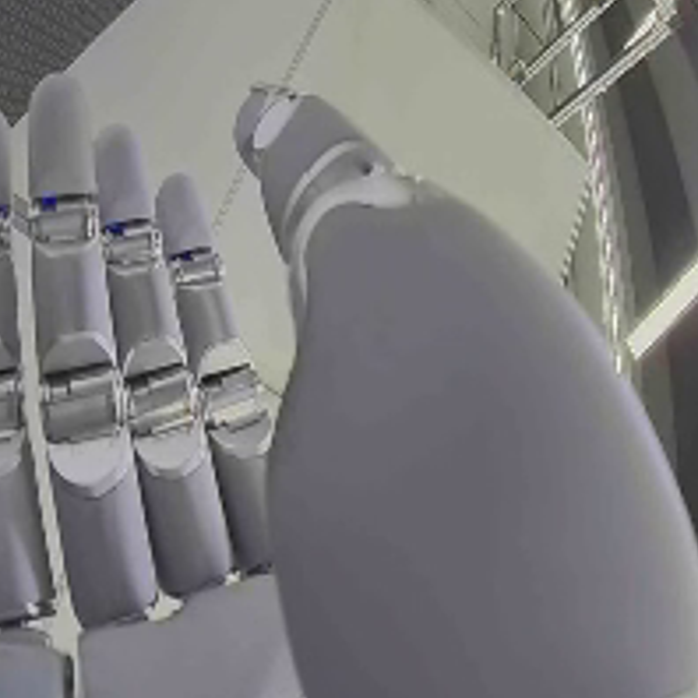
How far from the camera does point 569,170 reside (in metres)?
1.277

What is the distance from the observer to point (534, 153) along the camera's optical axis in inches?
47.92

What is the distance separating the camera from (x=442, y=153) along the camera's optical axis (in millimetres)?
1135

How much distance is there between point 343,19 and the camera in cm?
99.3

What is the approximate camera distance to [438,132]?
3.675 feet

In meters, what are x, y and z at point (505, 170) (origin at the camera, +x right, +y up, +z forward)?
(0.425, 0.375, 1.200)

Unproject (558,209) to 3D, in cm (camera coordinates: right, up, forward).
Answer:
(61.6, 31.4, 129.1)

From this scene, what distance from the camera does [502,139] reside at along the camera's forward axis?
1.177 meters

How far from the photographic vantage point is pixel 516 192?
1223 mm

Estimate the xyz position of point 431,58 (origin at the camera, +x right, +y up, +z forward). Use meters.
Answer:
(0.213, 0.575, 1.084)

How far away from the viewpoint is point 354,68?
3.362 feet

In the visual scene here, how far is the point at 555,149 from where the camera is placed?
124.2 centimetres
